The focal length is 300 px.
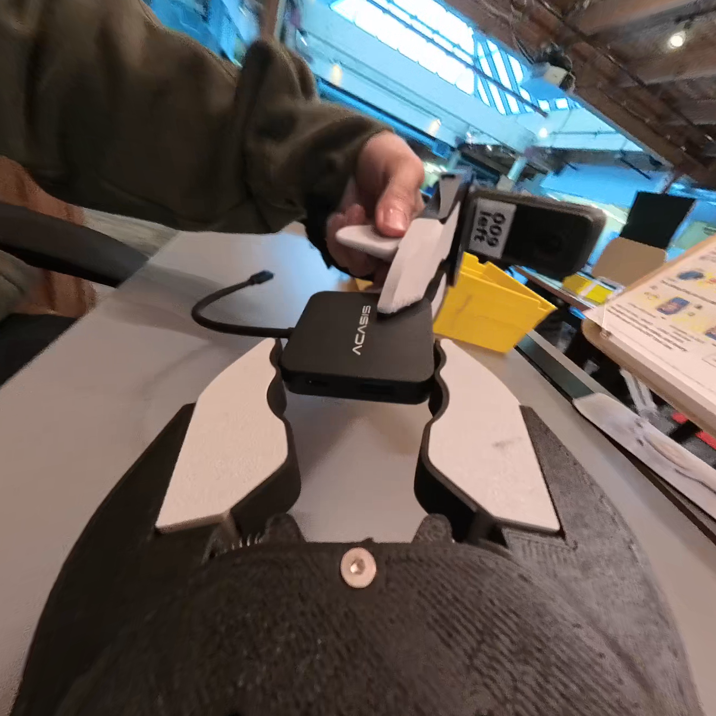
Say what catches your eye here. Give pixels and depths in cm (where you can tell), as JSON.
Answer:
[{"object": "yellow bin", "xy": [492, 310], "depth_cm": 44.9}, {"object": "switch", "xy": [329, 333], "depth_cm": 12.8}, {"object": "stand", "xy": [666, 310], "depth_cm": 38.8}, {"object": "grey table", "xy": [97, 387], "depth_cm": 18.6}, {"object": "short black cable", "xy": [224, 326]}]

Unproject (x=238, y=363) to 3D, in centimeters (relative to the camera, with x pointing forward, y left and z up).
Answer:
(10.7, 4.3, -0.2)

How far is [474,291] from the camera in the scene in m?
0.42

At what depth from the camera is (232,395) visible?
9.2cm

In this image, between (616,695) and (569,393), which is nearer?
(616,695)

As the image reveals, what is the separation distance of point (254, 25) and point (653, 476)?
282.93 inches

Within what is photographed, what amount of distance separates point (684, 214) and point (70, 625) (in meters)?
2.17

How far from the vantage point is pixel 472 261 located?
2.014 ft

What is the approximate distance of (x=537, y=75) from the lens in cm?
405.3

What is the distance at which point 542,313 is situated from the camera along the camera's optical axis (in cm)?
46.3

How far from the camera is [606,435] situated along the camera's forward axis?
407 millimetres

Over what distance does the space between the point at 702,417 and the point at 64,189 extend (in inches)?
24.68

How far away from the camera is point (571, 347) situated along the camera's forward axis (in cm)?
207.4

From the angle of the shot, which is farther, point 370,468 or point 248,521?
point 370,468

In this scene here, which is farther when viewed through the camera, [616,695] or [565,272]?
[565,272]

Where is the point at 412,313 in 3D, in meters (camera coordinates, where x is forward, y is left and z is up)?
(0.137, -0.025, 0.020)

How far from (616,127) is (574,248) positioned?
7.23 m

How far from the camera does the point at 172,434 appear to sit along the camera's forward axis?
0.260 feet
